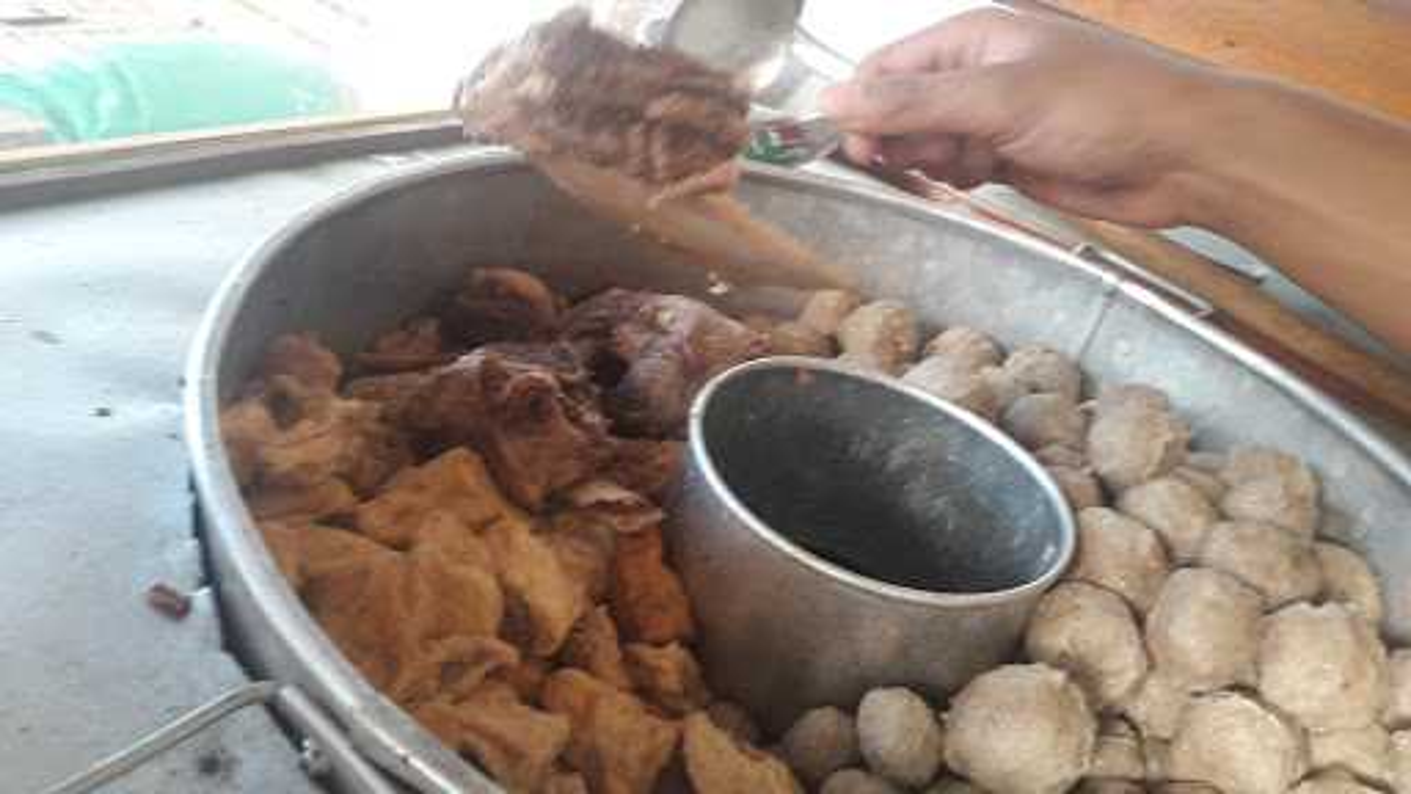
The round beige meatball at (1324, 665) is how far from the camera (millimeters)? The depth is 486 millimetres.
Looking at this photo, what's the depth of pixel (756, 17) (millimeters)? The camera is 704 millimetres from pixel (756, 17).
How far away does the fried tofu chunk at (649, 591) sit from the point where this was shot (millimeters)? Depth: 509 millimetres.
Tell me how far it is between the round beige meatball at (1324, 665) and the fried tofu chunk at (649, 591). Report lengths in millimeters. I'd say 184 millimetres.
